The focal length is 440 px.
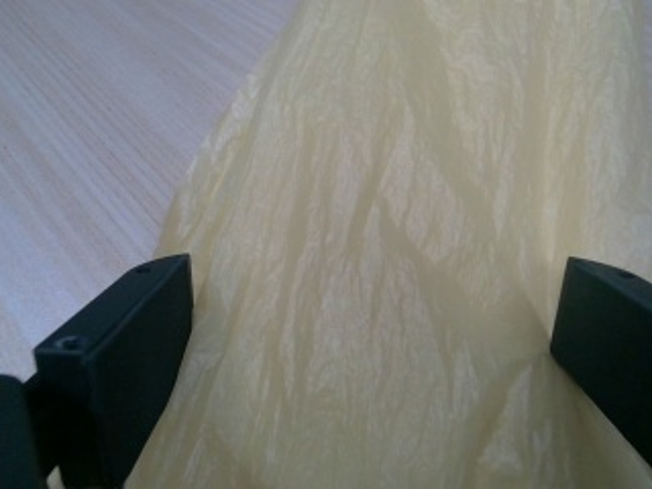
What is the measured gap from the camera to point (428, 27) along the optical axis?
0.143 m

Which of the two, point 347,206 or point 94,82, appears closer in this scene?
point 347,206

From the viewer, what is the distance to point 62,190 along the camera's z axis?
12.3 cm

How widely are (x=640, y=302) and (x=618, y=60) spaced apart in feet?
0.359

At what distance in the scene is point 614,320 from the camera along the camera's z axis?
72mm

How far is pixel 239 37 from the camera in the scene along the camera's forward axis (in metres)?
0.155

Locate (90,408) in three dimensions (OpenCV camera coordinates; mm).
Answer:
(-31, 21, 58)

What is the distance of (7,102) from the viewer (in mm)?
140

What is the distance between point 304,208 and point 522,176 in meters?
0.055

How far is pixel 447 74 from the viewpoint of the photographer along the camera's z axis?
0.429 feet

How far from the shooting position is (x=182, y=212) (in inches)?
4.13

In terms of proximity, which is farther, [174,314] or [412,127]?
[412,127]

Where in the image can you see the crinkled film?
(408, 253)

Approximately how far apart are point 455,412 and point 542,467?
0.057 ft

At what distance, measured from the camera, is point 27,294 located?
0.108 meters

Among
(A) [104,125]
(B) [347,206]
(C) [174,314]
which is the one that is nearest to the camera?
(C) [174,314]

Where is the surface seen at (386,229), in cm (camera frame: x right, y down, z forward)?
(1.4, -0.4, 10.1)

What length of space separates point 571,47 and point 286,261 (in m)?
0.119
